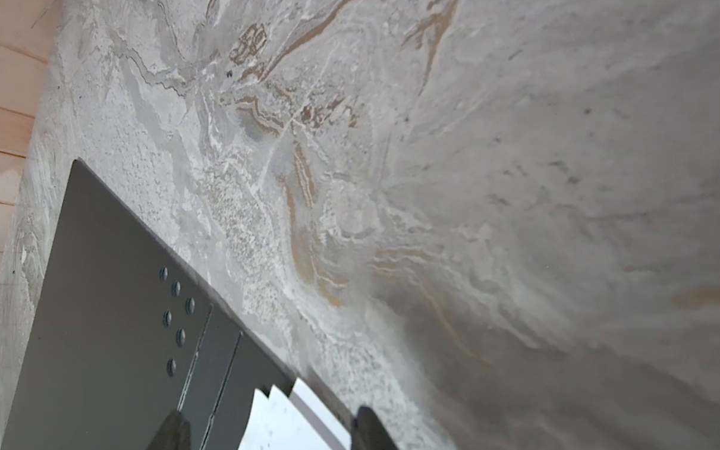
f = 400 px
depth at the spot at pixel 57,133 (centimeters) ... 32.9
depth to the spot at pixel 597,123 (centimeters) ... 9.8
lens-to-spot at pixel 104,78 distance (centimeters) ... 27.3
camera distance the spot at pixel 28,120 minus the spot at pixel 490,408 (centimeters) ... 34.3
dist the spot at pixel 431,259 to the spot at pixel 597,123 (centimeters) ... 4.5
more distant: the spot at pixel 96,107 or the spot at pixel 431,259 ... spot at pixel 96,107
